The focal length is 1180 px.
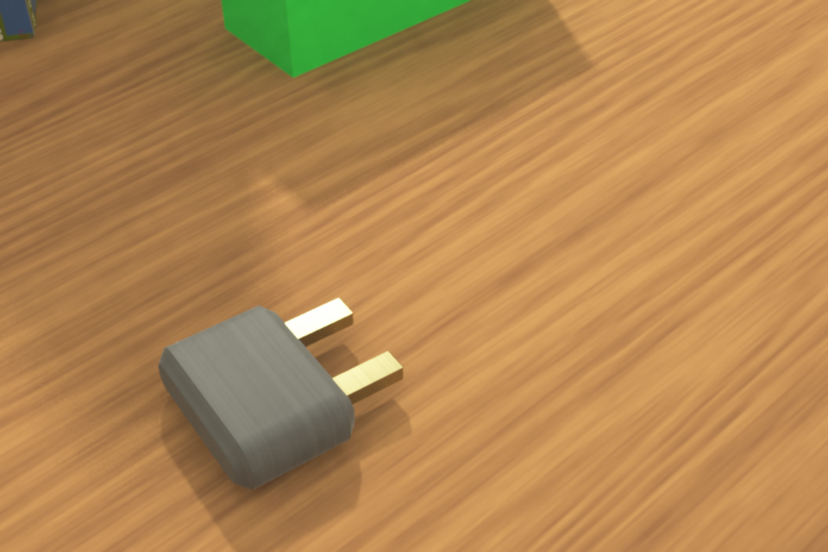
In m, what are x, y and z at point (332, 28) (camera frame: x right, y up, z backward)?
(-0.026, 0.080, -0.381)

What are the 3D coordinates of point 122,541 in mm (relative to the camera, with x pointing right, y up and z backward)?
(-62, -56, -250)

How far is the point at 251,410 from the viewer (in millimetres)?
258

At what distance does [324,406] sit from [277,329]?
0.087ft

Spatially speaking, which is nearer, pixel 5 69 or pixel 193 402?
pixel 193 402

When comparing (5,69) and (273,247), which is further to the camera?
(5,69)

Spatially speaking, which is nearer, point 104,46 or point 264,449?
point 264,449

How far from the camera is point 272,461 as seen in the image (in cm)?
25.3

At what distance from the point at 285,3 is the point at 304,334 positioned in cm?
12.7

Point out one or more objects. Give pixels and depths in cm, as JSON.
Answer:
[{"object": "charger", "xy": [269, 390], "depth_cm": 26.2}]

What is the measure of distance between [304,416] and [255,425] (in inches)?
0.42

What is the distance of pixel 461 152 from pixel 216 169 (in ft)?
0.237

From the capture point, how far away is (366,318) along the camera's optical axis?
299mm

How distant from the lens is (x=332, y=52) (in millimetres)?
386

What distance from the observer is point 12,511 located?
0.256 m

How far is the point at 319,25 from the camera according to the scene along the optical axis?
1.235 feet

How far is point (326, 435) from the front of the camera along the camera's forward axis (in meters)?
0.259

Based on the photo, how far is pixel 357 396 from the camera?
0.886 feet
